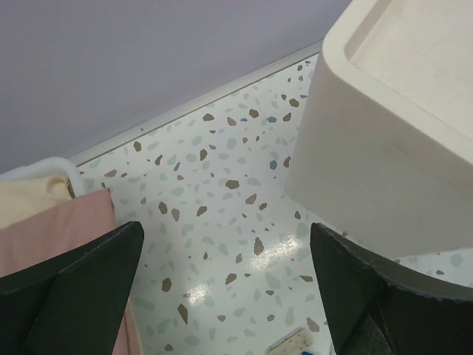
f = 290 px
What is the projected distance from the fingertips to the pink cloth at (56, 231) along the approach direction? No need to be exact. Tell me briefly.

That'd be 90 millimetres.

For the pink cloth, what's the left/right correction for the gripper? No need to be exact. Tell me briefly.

Maybe 197 millimetres left.

